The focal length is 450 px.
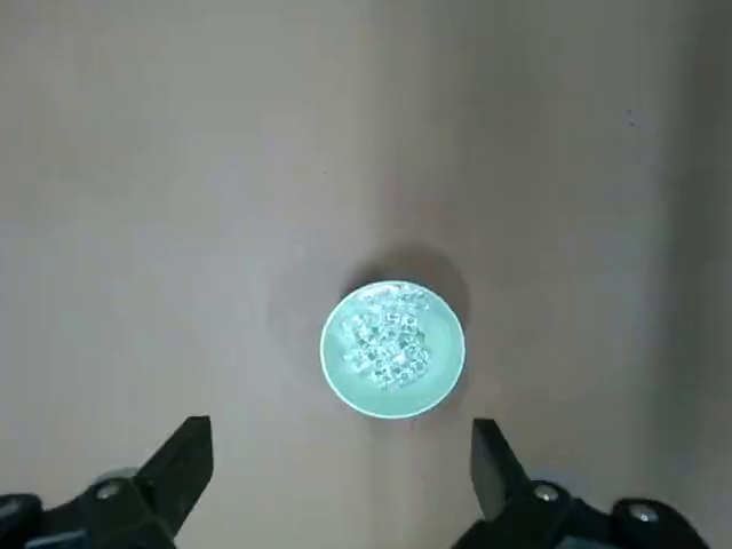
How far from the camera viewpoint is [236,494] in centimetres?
48.6

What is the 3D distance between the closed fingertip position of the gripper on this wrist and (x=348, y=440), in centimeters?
34.3

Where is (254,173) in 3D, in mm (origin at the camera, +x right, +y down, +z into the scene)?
(-111, -105, 432)

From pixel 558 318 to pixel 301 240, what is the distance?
274 mm

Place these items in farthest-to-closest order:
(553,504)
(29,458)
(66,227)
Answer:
(29,458)
(66,227)
(553,504)

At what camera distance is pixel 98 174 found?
433mm

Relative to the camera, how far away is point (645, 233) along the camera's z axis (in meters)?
0.44

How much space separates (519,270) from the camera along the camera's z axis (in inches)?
17.63

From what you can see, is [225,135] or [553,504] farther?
[225,135]

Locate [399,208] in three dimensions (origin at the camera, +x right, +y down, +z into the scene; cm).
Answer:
(3.1, -7.1, 43.8)

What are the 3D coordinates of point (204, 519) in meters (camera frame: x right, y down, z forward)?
(-0.183, 0.267, 0.491)

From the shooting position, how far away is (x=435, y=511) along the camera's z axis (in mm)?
483

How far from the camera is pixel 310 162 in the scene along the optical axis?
0.43 m

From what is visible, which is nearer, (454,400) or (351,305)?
(351,305)

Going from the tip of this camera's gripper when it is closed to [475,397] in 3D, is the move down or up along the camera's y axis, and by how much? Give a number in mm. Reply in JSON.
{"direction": "down", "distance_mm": 72}

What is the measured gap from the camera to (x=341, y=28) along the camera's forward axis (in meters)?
0.41

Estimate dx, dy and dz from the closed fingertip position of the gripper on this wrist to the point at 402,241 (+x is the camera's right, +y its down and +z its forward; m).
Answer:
(0.042, -0.090, 0.290)

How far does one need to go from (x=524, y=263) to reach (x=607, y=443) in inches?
8.55

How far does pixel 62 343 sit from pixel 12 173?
177 millimetres

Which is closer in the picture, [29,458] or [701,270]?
[701,270]

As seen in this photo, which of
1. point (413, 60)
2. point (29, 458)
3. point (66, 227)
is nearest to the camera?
point (413, 60)

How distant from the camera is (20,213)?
1.444 feet

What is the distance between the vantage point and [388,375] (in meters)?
0.45

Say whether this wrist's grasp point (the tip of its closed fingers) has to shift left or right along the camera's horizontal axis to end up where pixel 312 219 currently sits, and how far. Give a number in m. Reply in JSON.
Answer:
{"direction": "left", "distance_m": 0.046}

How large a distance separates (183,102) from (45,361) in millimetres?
309

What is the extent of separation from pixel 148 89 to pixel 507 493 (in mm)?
461

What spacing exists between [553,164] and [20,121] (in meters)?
0.52
